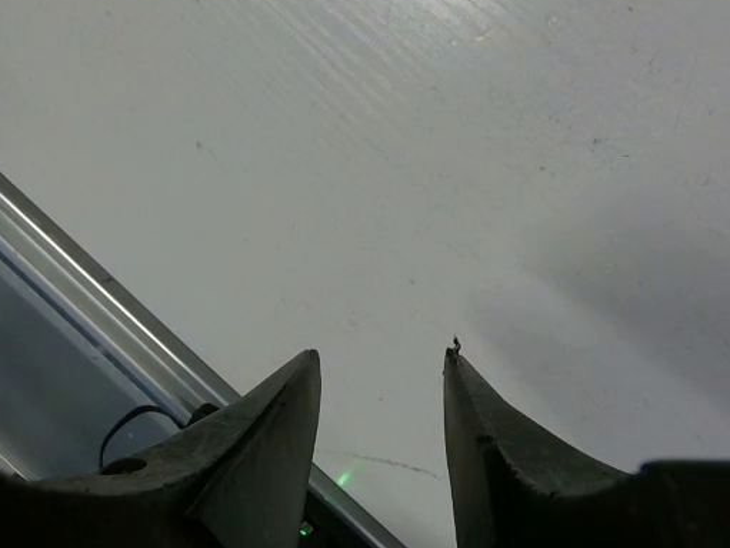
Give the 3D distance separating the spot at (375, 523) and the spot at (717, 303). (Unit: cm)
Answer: 24.5cm.
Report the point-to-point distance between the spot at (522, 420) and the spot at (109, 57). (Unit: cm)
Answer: 23.4cm.
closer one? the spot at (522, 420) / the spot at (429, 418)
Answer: The spot at (522, 420).
